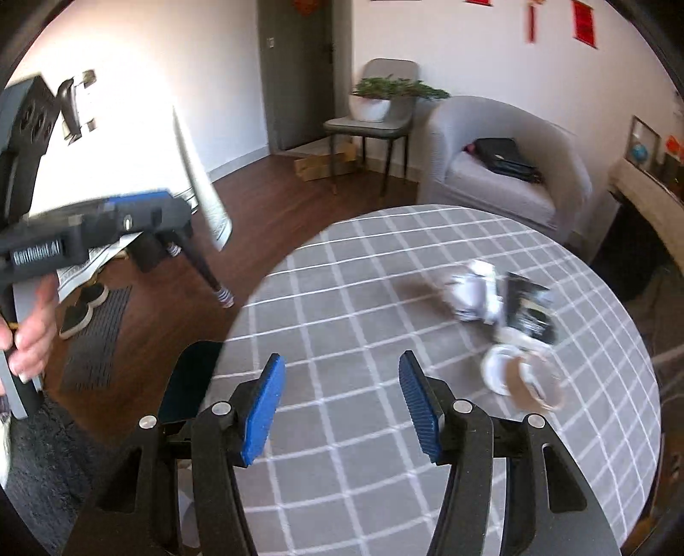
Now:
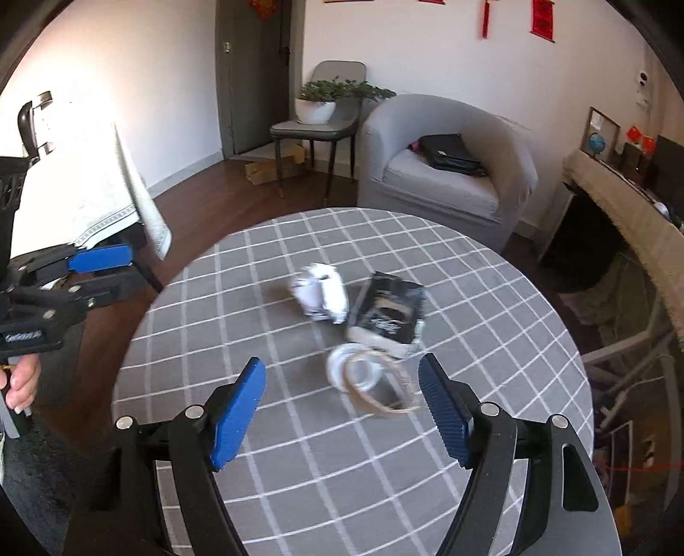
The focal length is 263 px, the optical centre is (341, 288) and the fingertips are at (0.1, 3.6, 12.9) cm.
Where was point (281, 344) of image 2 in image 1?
[430, 346]
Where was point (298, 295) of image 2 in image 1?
[454, 292]
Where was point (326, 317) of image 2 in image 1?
[476, 317]
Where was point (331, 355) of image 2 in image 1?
[486, 357]
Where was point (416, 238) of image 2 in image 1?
[520, 242]
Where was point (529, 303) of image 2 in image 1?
[613, 309]
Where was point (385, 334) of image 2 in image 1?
[533, 335]
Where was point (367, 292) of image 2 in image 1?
[507, 292]
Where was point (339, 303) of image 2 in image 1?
[494, 303]
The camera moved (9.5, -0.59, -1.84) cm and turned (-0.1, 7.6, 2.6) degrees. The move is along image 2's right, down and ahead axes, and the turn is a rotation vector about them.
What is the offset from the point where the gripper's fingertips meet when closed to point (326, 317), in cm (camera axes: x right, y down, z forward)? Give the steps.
Same point in image 1: (476, 317)
Lens distortion: too large to triangulate
Estimated depth ≈ 22.3 cm
Right of the camera = (x - centre x) * depth / focal length = (326 - 341) * 22.3 / 263 = -1.3 cm
Down from the camera = (y - centre y) * depth / focal length = (317 - 288) * 22.3 / 263 = 2.5 cm
Offset = (right, down, depth) - fingertips = (-1.3, 2.5, 22.3) - (0.1, 3.6, 12.9) = (-1.4, -1.1, 9.4) cm
Between the fingers? no
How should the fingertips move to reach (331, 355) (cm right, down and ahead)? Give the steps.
Same point in image 1: (486, 357)
Lens distortion: too large to triangulate
Estimated depth ≈ 20.3 cm
Right of the camera = (x - centre x) * depth / focal length = (331 - 341) * 20.3 / 263 = -0.8 cm
Down from the camera = (y - centre y) * depth / focal length = (355 - 288) * 20.3 / 263 = 5.2 cm
Offset = (right, down, depth) - fingertips = (-0.8, 5.2, 20.3) - (0.1, 3.6, 12.9) = (-0.9, 1.6, 7.4) cm
Between the fingers? no
